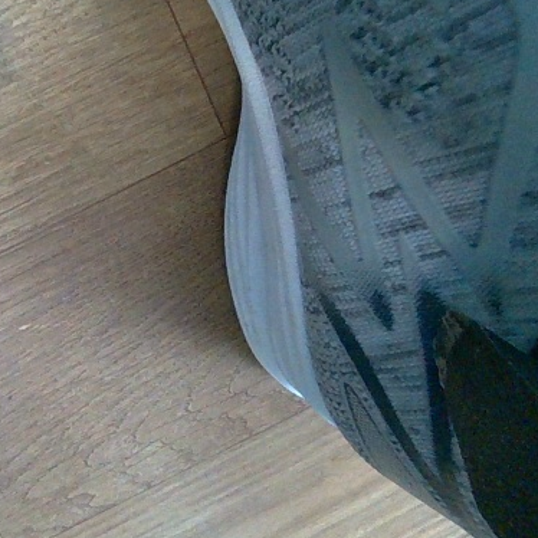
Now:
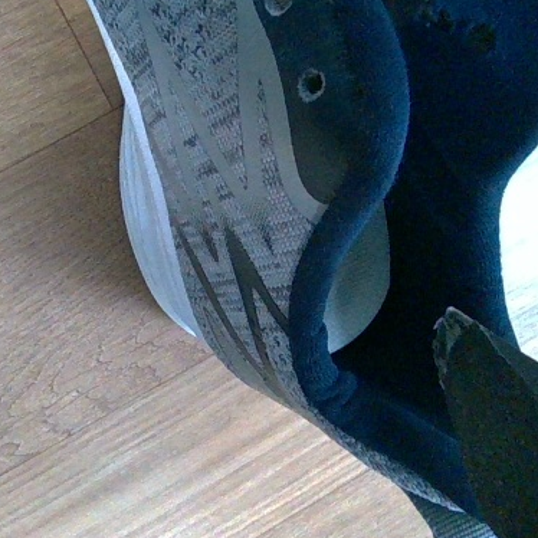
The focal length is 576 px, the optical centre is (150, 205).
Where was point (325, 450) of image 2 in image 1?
[420, 514]
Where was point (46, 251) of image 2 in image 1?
[140, 290]
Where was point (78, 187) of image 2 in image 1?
[180, 222]
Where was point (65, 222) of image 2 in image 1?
[163, 259]
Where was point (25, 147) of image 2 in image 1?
[125, 176]
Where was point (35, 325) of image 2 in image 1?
[121, 370]
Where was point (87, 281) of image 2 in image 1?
[181, 324]
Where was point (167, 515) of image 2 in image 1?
out of view
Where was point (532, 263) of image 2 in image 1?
out of view
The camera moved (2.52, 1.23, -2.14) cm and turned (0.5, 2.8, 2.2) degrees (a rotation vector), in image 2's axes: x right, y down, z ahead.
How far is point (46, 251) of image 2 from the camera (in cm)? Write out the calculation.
Match in image 1: (140, 290)
Lens distortion: small
With the camera's turn undone = (140, 290) rotated by (-0.5, -2.8, -2.2) degrees = (115, 296)
Shift in x = 115 - 46 = 69 px
Pixels from centre = 115 - 150 = -35 px
Depth = (focal length * move right - pixels from centre * move ahead) / shift = (576 * 2.52 - (-35) * (-2.14)) / 69 = (1451.52 - 74.9) / 69 = 1376.62 / 69 = 20.0 cm
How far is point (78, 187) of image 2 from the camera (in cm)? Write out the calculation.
Match in image 1: (180, 222)
Lens distortion: small
With the camera's turn undone = (180, 222) rotated by (-0.5, -2.8, -2.2) degrees = (153, 226)
Shift in x = 153 - 78 = 75 px
Pixels from centre = 153 - 150 = 3 px
Depth = (focal length * move right - pixels from centre * move ahead) / shift = (576 * 2.52 - 3 * (-2.14)) / 75 = (1451.52 - (-6.42)) / 75 = 1457.94 / 75 = 19.4 cm
